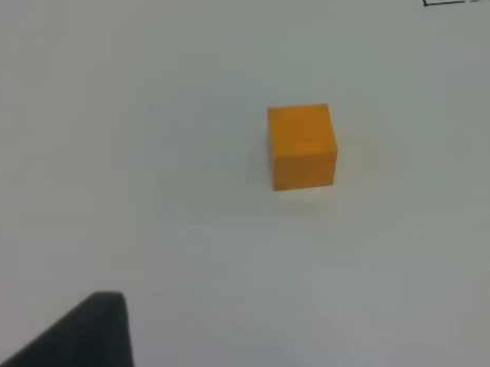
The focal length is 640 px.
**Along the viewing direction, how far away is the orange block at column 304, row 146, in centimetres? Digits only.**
39.5

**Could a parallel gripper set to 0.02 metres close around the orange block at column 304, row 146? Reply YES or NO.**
NO

